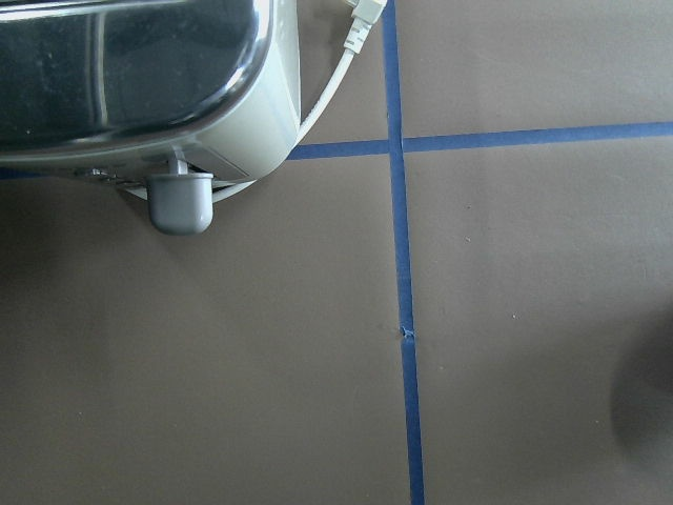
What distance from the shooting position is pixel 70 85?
0.515ft

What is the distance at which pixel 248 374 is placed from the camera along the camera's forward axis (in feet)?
1.137

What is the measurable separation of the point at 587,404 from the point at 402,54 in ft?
0.927

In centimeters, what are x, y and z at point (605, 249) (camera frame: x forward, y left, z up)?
(34.8, -19.1, 0.4)

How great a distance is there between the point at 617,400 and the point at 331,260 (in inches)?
9.07

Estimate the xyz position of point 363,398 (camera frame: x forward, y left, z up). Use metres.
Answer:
(0.349, -0.019, -0.102)

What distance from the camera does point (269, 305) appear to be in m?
0.345

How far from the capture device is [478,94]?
1.122 feet

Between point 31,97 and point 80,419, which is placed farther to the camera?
point 80,419

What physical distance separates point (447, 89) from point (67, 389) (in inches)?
13.37

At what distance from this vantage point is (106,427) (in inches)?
13.62

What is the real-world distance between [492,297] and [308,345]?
0.135m

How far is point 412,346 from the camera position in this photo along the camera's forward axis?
349 millimetres

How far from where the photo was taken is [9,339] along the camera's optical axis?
13.46 inches

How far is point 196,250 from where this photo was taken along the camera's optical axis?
0.342 metres

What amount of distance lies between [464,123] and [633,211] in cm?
13.7

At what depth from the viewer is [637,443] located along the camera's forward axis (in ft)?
1.162

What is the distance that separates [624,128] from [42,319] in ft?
1.413

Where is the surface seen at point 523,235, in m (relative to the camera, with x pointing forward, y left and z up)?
(0.347, -0.132, 0.014)

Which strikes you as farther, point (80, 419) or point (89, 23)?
point (80, 419)
